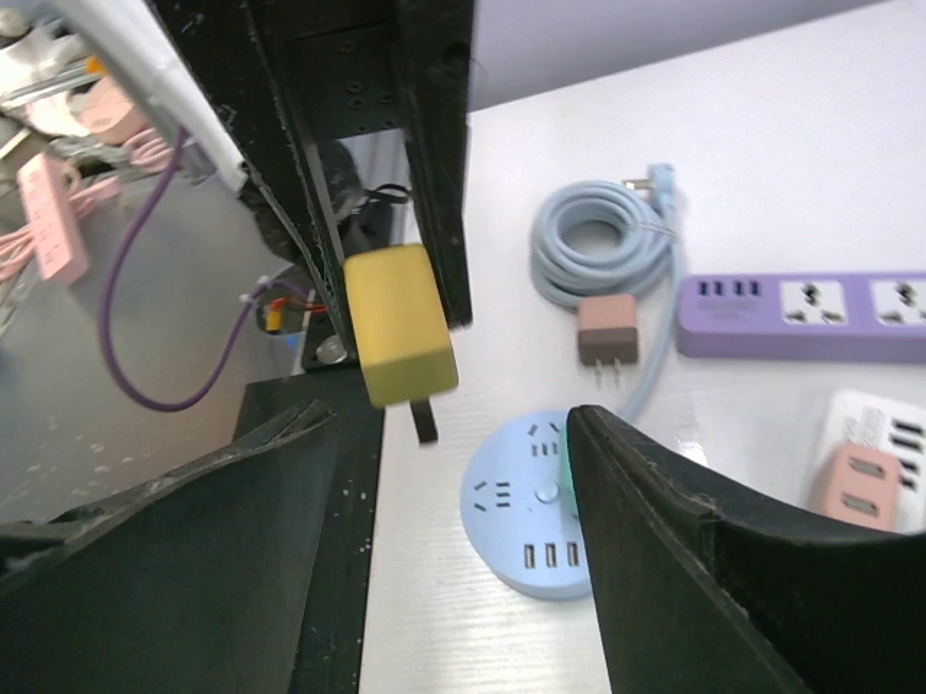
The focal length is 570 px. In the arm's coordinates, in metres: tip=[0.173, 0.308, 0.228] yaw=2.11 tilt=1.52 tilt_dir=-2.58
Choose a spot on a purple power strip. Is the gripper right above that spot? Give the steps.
Purple power strip: at (865, 317)
Spot straight below the gripper: (562, 595)
Error right in the image ≈ 0.196 m
Error up in the image ≈ 0.139 m
Image right, in the arm's axes = (cos(yaw), sin(yaw)) = (cos(2.11), sin(2.11)) = (-0.513, 0.858)
Image up, in the arm's axes = (-sin(yaw), cos(yaw)) = (-0.858, -0.513)
Move = error right × image right + error up × image up = 0.196 × (-0.513, 0.858) + 0.139 × (-0.858, -0.513) = (-0.220, 0.097) m
Goal = tip + move = (0.173, 0.308) + (-0.220, 0.097) = (-0.047, 0.405) m
Length of the move = √((-0.220)² + 0.097²) = 0.240 m
Lined up (within 0.02 m)? 0.240 ≥ 0.02, so no
